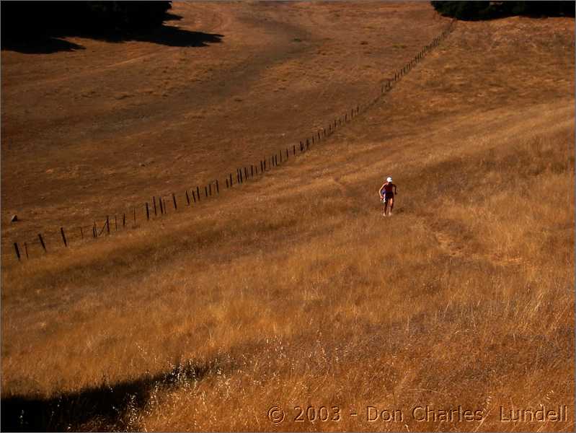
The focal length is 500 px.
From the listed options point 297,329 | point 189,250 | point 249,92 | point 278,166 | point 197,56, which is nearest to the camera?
point 297,329

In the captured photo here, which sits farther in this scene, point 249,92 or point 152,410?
point 249,92

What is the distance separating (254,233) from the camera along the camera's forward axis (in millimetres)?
22359

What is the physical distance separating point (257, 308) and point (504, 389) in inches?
263

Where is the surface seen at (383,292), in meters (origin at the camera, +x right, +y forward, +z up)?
(2.23, 11.70, -1.77)

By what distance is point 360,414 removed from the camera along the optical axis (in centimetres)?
502

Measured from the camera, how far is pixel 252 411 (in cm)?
512

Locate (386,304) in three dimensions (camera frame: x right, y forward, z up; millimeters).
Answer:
(2069, 10602, -1848)

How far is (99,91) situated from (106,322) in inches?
2196

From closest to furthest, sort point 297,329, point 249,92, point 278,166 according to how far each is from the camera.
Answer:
point 297,329
point 278,166
point 249,92

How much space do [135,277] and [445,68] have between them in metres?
61.6

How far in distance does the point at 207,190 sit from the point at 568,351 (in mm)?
30960

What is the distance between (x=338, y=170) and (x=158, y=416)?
30863mm

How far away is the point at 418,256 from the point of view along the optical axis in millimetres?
14641

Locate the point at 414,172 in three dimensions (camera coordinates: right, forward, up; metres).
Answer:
(6.95, 27.67, 2.44)

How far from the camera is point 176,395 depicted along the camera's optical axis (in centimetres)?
563

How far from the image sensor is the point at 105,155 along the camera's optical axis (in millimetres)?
44312

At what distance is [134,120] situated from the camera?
53938mm

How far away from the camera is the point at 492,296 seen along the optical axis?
989cm

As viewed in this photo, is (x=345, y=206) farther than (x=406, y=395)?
Yes

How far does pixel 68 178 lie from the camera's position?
129 ft

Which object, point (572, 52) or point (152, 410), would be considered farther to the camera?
point (572, 52)

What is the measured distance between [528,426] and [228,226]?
1925 cm
